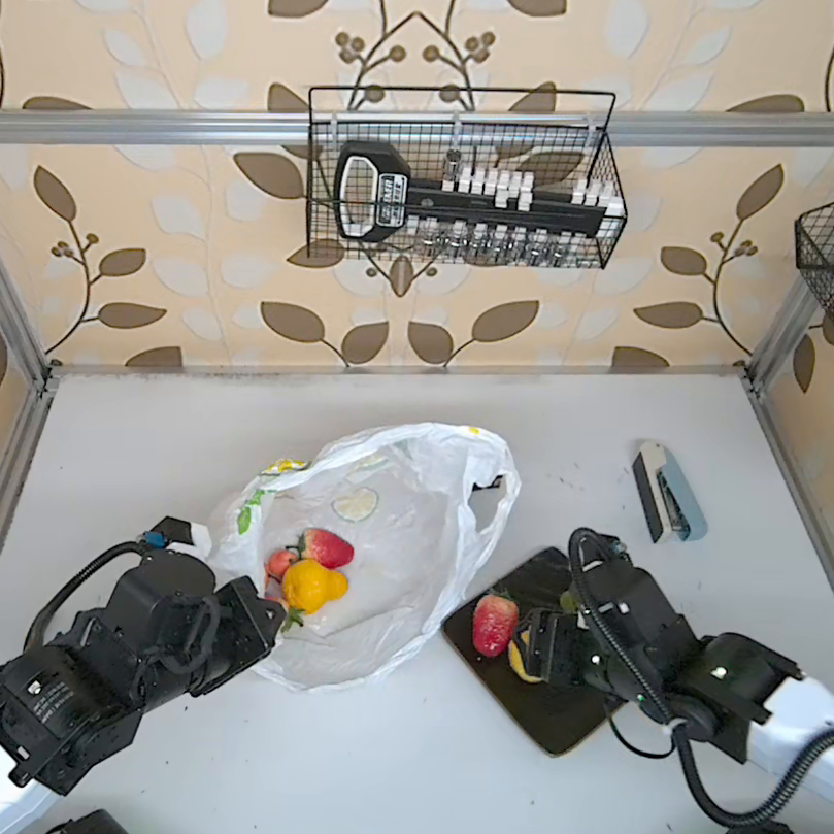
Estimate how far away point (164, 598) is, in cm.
51.1
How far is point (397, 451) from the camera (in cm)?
84.0
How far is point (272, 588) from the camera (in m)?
0.962
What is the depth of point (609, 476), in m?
1.096
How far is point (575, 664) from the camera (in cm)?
71.3
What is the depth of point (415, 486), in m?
0.859
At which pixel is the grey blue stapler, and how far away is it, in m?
(662, 489), 1.044 m
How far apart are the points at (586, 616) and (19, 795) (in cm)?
43.7
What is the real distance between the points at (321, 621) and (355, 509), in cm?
15.9
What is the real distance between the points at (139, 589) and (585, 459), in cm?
77.4
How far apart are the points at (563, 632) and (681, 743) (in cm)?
17.7
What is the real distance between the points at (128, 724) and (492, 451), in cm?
43.6
